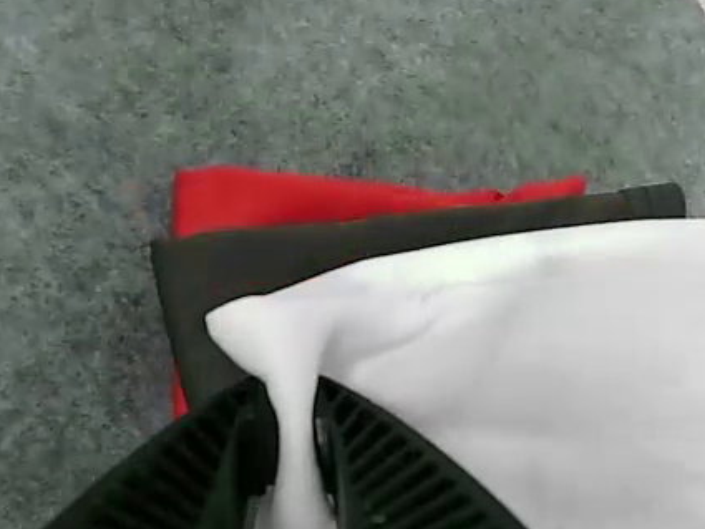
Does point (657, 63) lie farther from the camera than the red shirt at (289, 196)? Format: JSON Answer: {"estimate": true}
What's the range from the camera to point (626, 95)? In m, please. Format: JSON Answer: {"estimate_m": 0.350}
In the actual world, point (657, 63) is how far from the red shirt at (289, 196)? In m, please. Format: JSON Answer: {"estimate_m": 0.213}
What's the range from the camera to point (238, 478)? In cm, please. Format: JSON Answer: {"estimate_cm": 11.0}
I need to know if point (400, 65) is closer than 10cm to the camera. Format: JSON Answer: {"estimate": false}
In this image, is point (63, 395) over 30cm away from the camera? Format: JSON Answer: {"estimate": false}
